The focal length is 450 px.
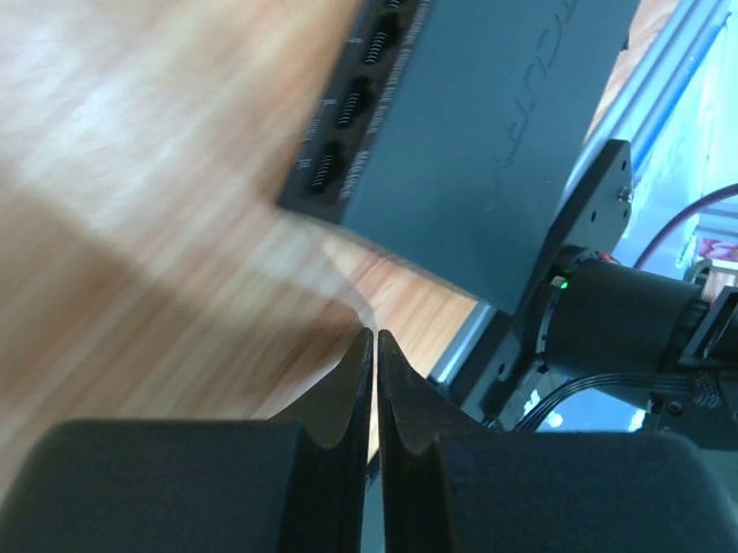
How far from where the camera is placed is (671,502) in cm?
3.0

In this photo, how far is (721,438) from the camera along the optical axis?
0.535ft

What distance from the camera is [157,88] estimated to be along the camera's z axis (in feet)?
0.281

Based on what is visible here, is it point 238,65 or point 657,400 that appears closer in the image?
point 238,65

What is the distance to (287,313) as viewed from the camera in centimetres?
12.6

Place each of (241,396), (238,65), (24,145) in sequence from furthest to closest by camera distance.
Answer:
1. (241,396)
2. (238,65)
3. (24,145)

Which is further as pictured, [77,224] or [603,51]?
[603,51]

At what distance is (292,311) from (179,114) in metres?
0.058

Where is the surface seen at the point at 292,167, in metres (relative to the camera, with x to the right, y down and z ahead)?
(-0.021, -0.028, 0.112)

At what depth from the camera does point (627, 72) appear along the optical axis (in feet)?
0.808

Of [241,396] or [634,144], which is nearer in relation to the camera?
[241,396]

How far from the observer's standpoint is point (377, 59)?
10.2 cm

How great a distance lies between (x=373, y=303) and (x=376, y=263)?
1.4 cm

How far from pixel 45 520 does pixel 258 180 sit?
0.288 ft

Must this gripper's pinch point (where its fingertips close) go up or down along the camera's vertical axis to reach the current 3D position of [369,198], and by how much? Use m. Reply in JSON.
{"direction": "up", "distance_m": 0.038}

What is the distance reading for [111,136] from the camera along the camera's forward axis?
8.3 cm

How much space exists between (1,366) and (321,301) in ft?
0.244

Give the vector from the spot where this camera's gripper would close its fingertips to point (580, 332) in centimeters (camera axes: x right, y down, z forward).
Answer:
(9.3, 0.3, 5.4)

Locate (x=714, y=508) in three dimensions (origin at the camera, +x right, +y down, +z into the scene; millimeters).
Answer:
(23, 15, 30)

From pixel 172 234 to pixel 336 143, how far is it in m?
0.041

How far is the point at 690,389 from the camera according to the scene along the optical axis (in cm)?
16.8

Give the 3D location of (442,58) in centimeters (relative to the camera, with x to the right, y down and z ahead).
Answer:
(1.5, -5.1, 10.3)

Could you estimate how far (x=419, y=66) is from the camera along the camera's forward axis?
99 millimetres

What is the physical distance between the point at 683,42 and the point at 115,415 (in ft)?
1.223

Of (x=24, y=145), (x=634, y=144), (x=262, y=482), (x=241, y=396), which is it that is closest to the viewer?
(x=262, y=482)

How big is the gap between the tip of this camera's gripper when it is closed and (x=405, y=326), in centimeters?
2.2

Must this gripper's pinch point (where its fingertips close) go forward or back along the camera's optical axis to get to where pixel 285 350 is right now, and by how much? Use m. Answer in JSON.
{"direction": "back", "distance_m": 0.020}
